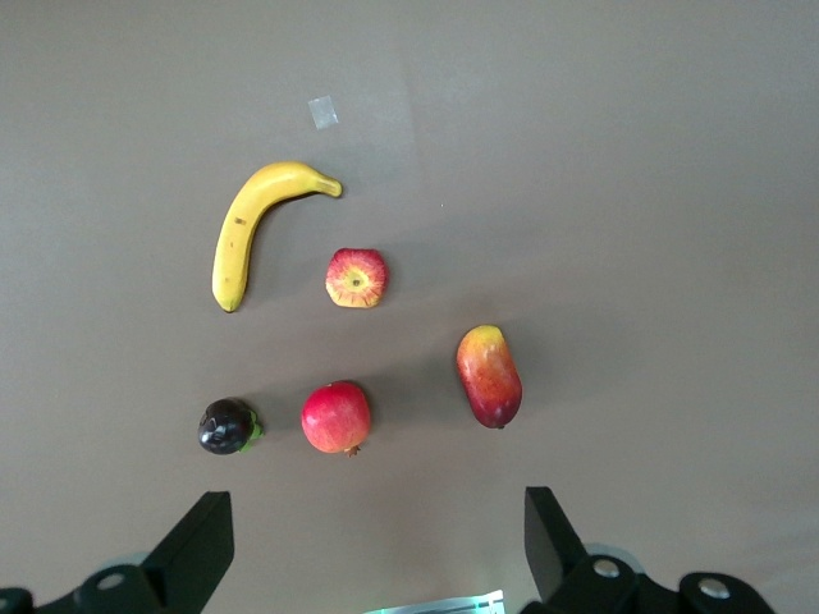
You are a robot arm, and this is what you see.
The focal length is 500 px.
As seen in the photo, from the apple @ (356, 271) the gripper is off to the right.
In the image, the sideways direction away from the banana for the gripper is right.
